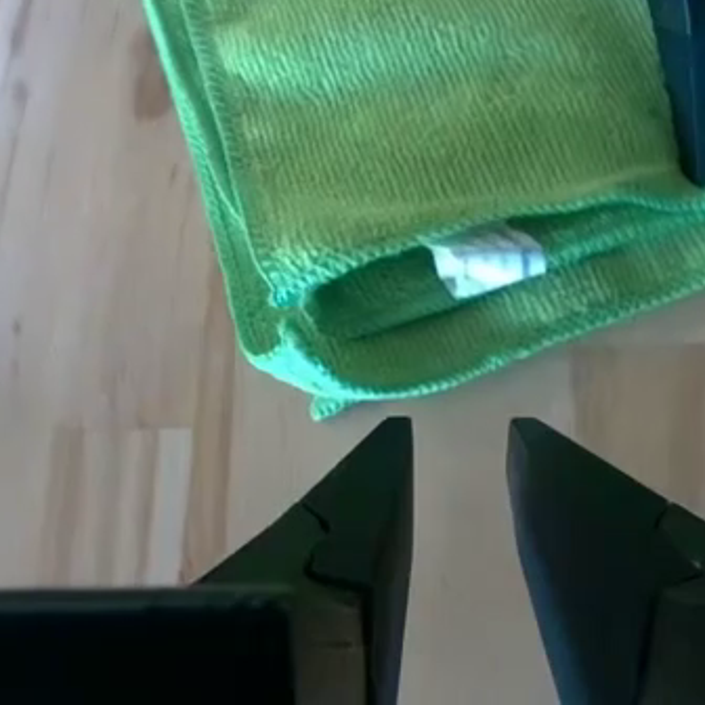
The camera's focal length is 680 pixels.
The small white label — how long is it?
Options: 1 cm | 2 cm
2 cm

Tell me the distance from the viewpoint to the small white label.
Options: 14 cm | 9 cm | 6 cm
14 cm

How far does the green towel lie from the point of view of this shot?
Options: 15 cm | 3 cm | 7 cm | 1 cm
15 cm

